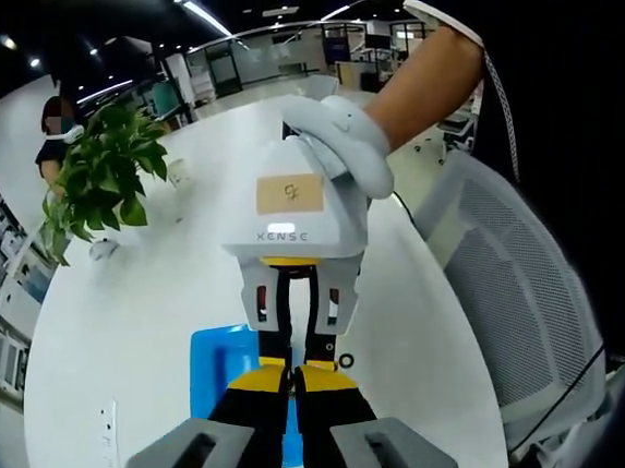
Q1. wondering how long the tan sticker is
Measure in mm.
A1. 25 mm

